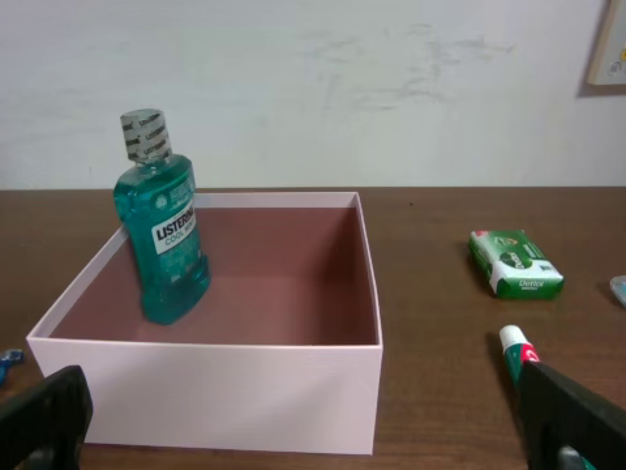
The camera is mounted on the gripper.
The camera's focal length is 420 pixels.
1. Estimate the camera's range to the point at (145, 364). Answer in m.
0.221 meters.
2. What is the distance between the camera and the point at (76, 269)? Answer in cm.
44.6 centimeters.
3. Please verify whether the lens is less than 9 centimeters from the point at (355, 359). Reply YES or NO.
NO.
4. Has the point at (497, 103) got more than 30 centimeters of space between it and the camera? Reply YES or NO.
YES.
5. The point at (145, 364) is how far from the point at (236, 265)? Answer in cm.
20.5 centimeters.
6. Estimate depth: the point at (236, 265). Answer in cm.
42.3 centimeters.
